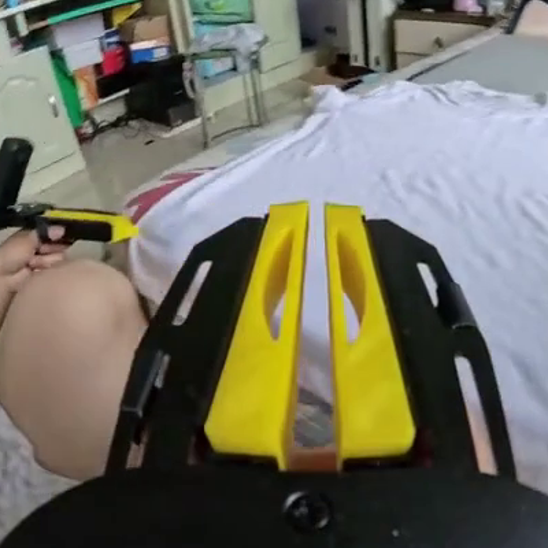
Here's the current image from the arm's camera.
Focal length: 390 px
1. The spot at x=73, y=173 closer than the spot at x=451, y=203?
No
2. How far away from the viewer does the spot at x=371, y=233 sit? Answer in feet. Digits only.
0.3
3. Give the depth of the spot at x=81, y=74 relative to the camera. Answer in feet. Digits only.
6.7
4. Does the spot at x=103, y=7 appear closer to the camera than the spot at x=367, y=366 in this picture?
No
